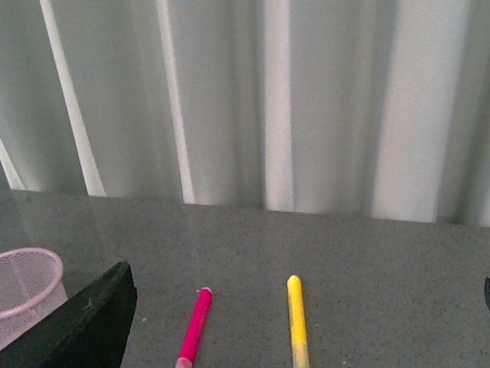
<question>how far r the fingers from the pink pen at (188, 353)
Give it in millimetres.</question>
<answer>364 mm</answer>
